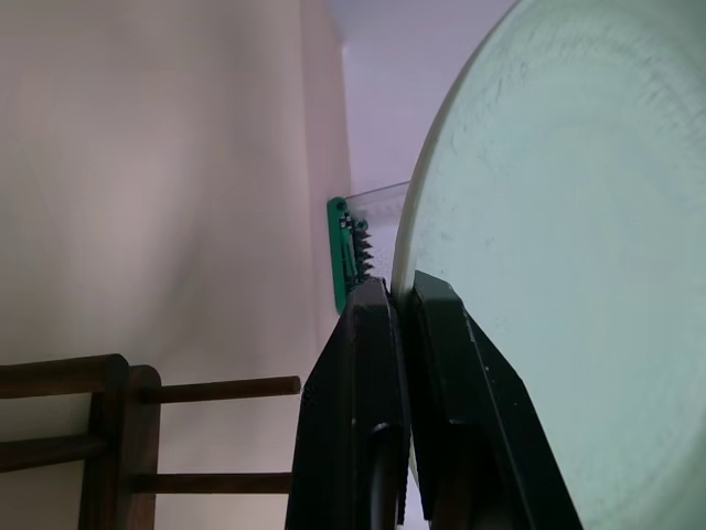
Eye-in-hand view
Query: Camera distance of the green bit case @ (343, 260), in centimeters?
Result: Estimated at 55.5 cm.
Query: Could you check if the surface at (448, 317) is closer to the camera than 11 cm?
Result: Yes
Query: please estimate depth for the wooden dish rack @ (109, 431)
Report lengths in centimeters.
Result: It's about 18.9 cm away.
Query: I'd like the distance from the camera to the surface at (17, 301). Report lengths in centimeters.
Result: Looks like 16.7 cm.
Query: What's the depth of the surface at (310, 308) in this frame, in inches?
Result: Estimated at 18.3 in.
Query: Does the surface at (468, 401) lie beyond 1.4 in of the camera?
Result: Yes
